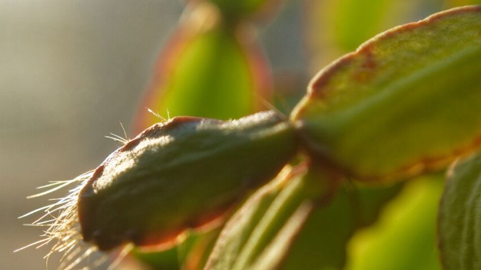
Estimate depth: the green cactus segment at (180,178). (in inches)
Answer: The depth is 3.7 inches.
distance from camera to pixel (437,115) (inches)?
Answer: The depth is 4.0 inches.
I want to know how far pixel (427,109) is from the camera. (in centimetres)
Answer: It's about 10.2 centimetres away.
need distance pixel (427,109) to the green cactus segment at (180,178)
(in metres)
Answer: That's roughly 0.027 metres.
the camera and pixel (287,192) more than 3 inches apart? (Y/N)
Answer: Y
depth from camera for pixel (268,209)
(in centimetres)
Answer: I'd say 10.5 centimetres.
